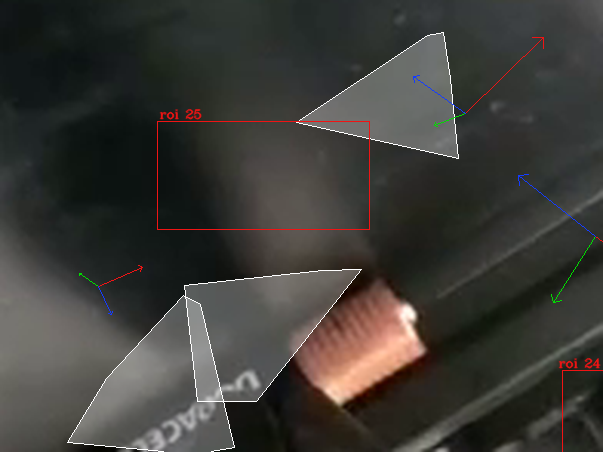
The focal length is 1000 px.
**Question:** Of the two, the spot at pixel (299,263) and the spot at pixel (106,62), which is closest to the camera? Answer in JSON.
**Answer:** {"value": "spot at pixel (106,62)"}

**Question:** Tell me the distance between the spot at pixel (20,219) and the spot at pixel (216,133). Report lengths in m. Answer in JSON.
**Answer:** {"value_m": 0.016}

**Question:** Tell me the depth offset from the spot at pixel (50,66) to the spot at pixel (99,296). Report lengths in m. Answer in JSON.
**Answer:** {"value_m": 0.027}

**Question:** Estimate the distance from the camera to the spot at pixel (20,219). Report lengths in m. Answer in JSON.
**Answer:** {"value_m": 0.071}

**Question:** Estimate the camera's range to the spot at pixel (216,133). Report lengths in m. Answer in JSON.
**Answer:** {"value_m": 0.077}

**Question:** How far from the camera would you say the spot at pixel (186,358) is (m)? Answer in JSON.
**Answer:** {"value_m": 0.109}

